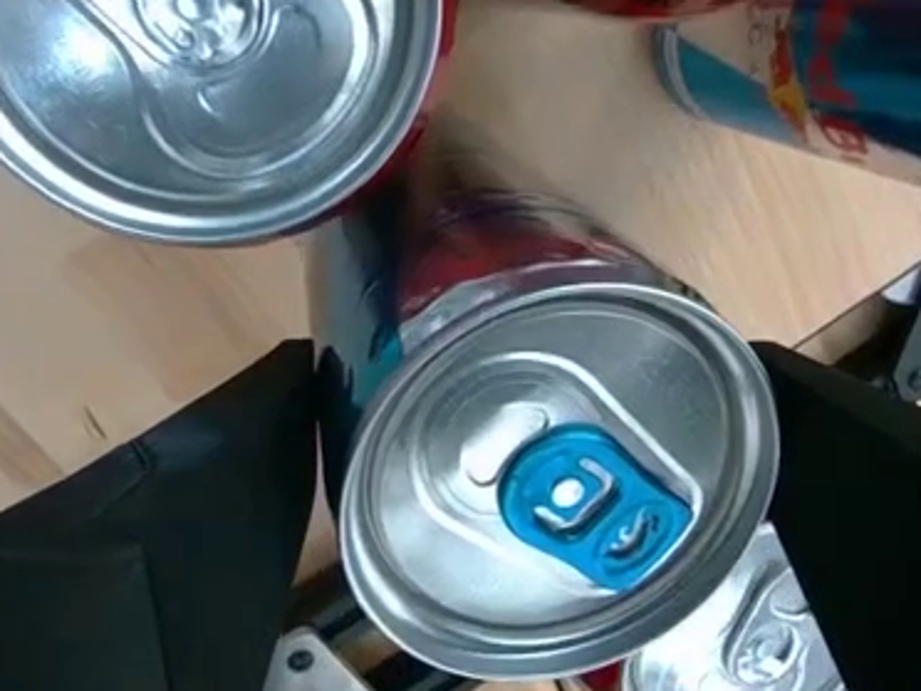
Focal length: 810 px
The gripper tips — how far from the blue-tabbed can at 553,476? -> About 1.1 in
